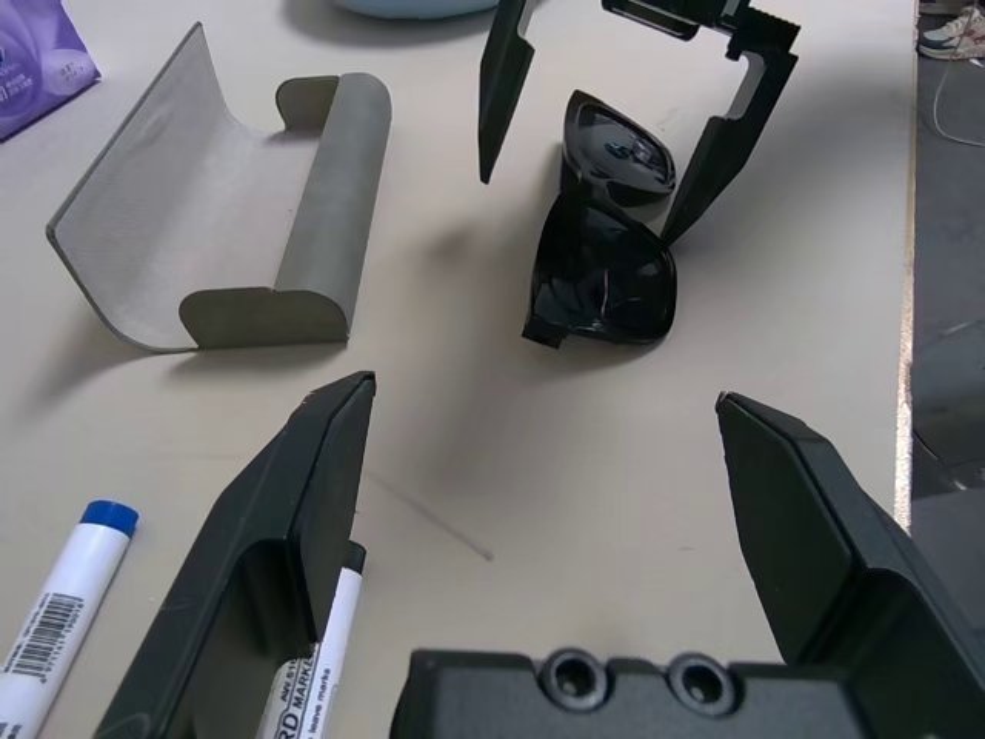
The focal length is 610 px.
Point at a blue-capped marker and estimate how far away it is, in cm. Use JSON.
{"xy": [50, 639], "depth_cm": 15.5}
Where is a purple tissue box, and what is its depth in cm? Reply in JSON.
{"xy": [46, 62], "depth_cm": 34.3}
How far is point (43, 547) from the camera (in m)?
0.186
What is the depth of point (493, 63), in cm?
22.6
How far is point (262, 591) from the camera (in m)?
0.079
